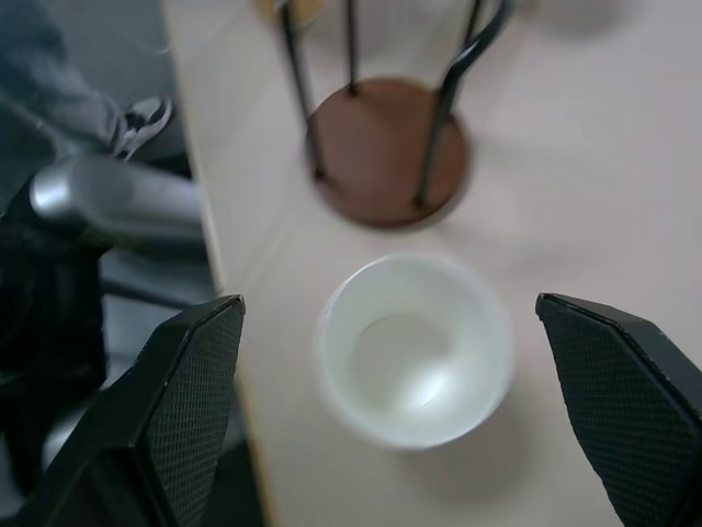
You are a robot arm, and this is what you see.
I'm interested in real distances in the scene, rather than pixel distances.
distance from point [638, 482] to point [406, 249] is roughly 8.0 inches
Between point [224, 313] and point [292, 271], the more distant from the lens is point [292, 271].
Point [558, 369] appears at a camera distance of 3.8 inches.
